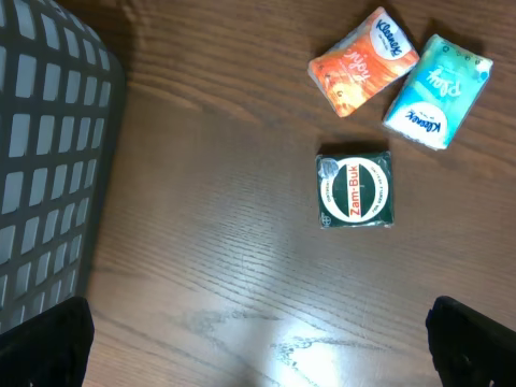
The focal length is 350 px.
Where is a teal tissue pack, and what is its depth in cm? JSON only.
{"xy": [450, 74], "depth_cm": 26.4}
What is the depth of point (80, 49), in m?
0.247
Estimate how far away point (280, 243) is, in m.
0.339
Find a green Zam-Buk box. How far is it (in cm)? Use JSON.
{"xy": [355, 176], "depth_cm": 29.3}
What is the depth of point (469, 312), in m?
0.080
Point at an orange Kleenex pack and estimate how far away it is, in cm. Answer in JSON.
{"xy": [374, 55], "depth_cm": 26.8}
